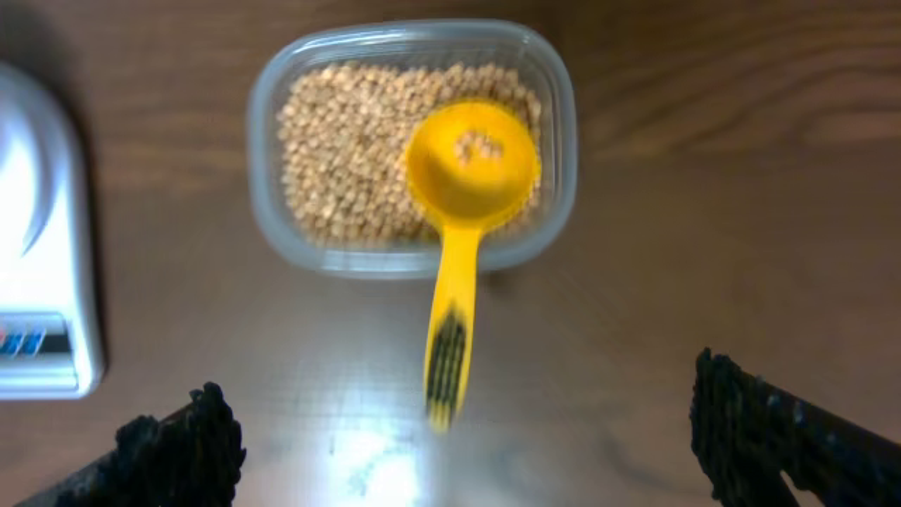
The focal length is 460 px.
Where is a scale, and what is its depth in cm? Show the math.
Location: (51, 354)
Opposite edges: (51, 96), (51, 397)
Span in pixels = 397 − 96 = 301 px
Real span ≈ 20.3 cm
Distance from the camera = focal length × real span / span in pixels = 460 × 20.3 / 301 = 31.0 cm
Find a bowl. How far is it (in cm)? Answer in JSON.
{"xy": [432, 44], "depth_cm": 22.4}
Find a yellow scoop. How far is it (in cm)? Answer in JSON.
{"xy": [473, 166], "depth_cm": 24.4}
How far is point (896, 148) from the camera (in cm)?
27.2
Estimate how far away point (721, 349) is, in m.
0.29
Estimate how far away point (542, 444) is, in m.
0.30
